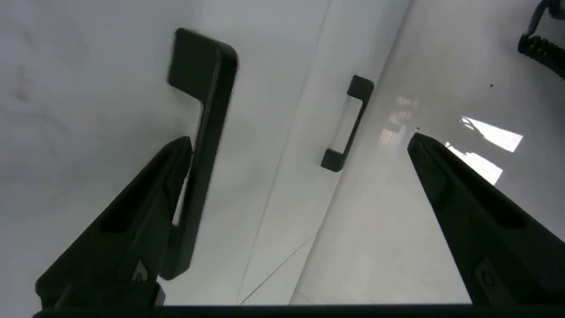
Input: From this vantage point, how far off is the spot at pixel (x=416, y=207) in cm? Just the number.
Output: 43.4
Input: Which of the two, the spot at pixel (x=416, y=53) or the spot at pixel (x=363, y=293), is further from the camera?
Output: spot at pixel (x=363, y=293)
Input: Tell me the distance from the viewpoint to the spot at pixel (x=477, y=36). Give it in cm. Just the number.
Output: 37.3
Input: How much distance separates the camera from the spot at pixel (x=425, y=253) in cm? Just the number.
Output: 43.7
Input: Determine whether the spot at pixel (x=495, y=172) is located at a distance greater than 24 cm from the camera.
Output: yep
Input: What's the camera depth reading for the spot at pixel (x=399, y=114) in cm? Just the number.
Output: 42.8
